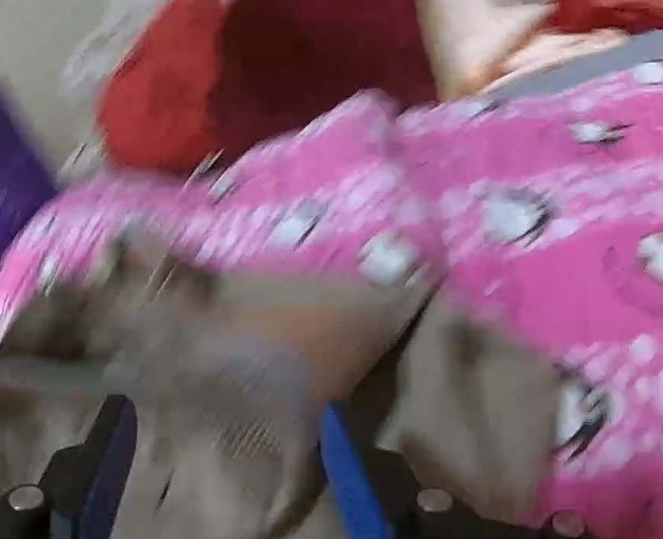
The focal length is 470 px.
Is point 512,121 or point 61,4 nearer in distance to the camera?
point 512,121

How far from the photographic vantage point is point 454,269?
0.941 ft

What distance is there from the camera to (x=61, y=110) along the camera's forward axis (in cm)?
111.1

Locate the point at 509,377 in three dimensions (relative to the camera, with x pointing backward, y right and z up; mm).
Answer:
(-191, 79, -45)

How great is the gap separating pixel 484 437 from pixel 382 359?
0.06 m

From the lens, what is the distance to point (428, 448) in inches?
6.74

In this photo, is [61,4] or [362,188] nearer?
[362,188]

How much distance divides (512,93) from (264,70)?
38.2cm

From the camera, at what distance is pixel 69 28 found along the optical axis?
1057mm

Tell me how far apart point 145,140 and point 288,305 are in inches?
26.92

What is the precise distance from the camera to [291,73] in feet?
2.07

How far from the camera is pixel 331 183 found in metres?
0.36

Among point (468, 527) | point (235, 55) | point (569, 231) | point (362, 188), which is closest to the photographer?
point (468, 527)

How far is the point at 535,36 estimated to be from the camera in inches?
18.63

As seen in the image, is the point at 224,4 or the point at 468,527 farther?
the point at 224,4

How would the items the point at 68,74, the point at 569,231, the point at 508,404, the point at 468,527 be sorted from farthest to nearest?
1. the point at 68,74
2. the point at 569,231
3. the point at 508,404
4. the point at 468,527

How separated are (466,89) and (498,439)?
44.6 centimetres

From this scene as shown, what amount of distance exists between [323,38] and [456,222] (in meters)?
0.41

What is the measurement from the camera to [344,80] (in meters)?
0.59

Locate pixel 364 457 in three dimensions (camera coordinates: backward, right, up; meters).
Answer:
(-0.096, 0.008, -0.040)

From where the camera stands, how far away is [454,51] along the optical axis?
525mm

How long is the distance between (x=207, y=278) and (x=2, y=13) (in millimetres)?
1538

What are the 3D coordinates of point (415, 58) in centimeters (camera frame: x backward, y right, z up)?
(-53.5, 11.4, 25.5)
